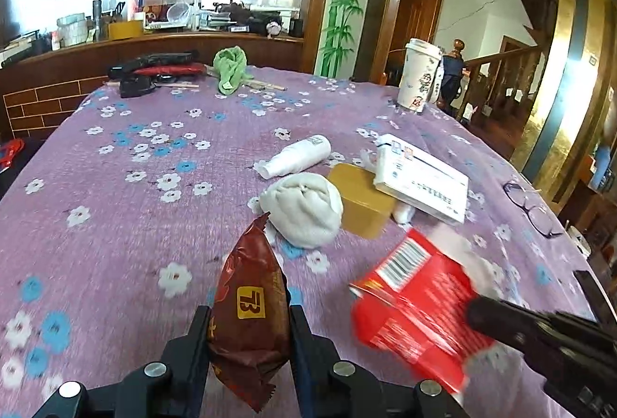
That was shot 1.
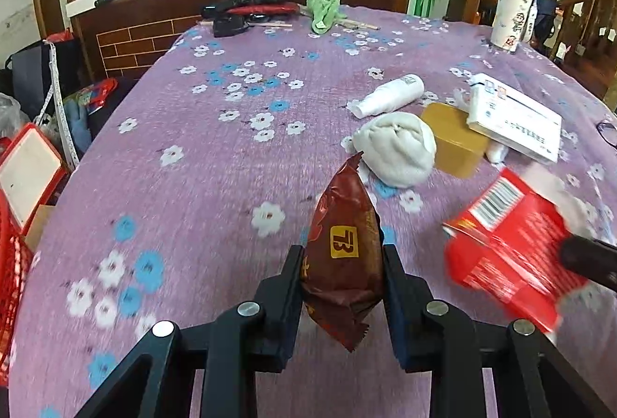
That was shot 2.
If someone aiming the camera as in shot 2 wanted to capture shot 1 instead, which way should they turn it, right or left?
Right.

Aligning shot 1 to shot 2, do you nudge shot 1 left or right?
Right.

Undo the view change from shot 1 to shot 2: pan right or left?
Right.

